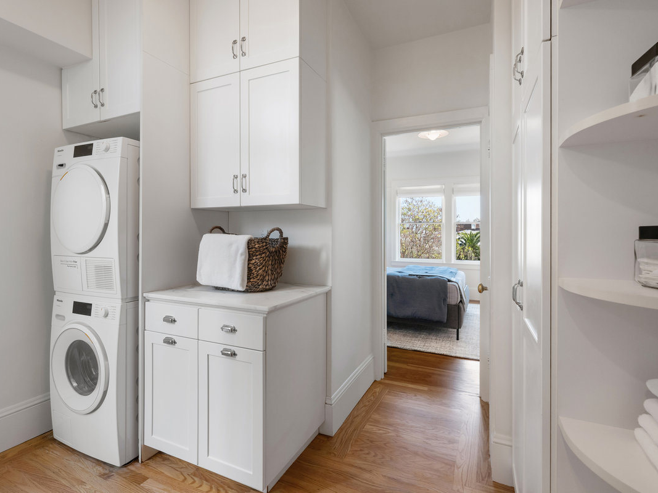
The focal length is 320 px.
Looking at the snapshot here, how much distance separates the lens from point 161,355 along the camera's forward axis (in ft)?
5.64

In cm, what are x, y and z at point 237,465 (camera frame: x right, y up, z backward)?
(-43, -103, -152)

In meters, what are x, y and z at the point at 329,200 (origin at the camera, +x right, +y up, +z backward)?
(0.00, 0.29, -2.07)

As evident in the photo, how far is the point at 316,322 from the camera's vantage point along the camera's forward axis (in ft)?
6.31

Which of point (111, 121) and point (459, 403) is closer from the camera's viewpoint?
point (111, 121)

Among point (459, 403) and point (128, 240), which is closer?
point (128, 240)

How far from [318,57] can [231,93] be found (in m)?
0.57

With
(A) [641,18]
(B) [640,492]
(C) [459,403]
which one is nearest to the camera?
(B) [640,492]

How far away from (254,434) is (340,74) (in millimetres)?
2208

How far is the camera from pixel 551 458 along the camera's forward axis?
0.77 meters

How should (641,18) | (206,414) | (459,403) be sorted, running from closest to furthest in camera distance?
(641,18)
(206,414)
(459,403)

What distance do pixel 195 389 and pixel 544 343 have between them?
60.2 inches

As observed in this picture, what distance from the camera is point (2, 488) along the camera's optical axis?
5.15 feet

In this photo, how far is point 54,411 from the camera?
1931 mm

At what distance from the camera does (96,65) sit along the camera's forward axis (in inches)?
79.9

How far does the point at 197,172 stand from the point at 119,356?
114cm

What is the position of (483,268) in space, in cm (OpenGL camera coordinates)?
(118, -17, -247)

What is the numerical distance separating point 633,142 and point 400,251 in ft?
19.7

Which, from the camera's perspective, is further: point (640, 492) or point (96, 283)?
point (96, 283)

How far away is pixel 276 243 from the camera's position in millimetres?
1989

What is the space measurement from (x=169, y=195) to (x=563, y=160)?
6.22 ft

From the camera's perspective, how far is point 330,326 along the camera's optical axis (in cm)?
205

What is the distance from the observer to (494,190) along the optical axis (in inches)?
66.4
